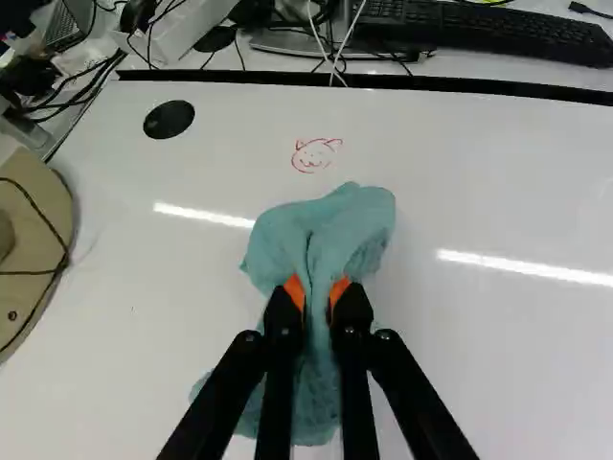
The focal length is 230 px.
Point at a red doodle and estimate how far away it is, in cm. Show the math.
Location: (315, 156)
Edges: (291, 156), (334, 156)
Size in pixels = 334 - 291 = 43 px
Real size ≈ 6.3 cm
Depth = focal length * real size / size in pixels = 230 * 6.3 / 43 = 33.7 cm
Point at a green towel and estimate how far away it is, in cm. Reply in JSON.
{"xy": [330, 230], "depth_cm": 15.0}
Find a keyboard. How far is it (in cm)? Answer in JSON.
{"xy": [498, 31], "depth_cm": 35.7}
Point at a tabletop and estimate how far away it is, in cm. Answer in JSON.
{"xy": [498, 230], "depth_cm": 26.6}
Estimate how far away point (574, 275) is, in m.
0.24
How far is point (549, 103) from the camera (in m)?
0.34
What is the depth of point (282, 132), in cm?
35.3
